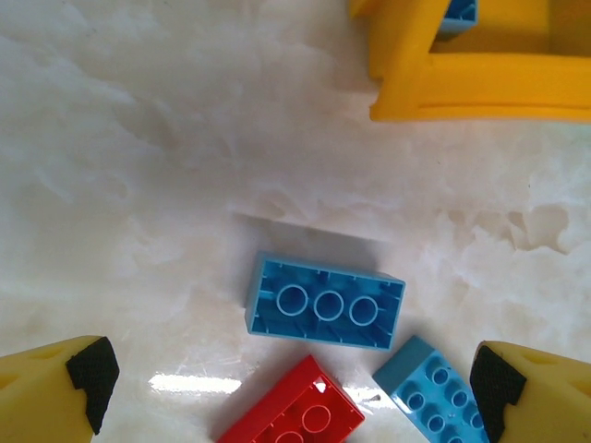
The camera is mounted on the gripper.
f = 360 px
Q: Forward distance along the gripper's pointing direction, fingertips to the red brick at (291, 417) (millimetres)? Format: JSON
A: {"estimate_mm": 38}
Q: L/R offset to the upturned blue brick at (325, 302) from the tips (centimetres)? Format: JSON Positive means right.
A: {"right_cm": 1.4}
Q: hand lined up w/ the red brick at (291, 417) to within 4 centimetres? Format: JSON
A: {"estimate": false}
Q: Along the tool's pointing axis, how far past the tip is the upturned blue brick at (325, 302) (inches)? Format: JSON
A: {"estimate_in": 2.3}
